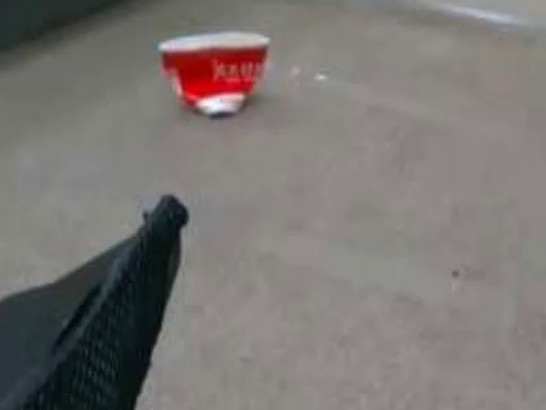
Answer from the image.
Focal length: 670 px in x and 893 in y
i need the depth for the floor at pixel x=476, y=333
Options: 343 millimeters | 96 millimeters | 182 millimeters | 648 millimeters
648 millimeters
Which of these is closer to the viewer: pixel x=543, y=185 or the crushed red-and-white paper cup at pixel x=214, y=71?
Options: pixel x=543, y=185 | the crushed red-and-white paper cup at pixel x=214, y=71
pixel x=543, y=185
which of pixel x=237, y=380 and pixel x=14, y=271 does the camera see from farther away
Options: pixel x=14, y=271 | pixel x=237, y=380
pixel x=14, y=271
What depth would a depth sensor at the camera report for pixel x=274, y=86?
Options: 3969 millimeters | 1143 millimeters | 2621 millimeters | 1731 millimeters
1143 millimeters
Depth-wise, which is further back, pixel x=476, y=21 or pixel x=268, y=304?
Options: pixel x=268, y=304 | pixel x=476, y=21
pixel x=476, y=21
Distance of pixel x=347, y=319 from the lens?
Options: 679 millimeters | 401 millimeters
679 millimeters
